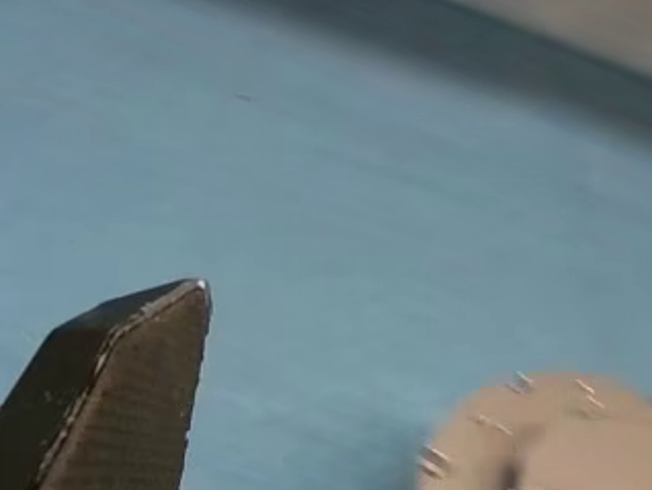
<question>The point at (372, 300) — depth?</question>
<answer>295 millimetres</answer>
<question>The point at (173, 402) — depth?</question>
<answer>93 millimetres</answer>
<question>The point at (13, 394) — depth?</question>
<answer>72 millimetres</answer>
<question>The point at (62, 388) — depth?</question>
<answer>72 millimetres</answer>
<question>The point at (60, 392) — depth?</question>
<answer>71 millimetres</answer>
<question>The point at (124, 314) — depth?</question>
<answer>84 millimetres</answer>
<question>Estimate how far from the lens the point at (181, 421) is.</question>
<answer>97 millimetres</answer>
